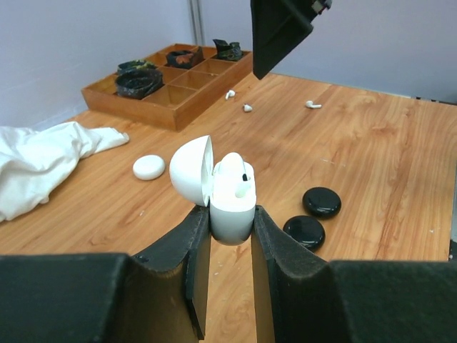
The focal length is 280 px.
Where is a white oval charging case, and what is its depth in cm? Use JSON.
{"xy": [205, 184], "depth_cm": 11.8}
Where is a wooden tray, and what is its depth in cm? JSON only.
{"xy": [191, 91], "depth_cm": 57.2}
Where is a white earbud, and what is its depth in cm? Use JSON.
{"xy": [310, 103], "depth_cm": 58.1}
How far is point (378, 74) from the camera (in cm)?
68.3
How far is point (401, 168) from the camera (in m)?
0.419
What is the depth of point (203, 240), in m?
0.102
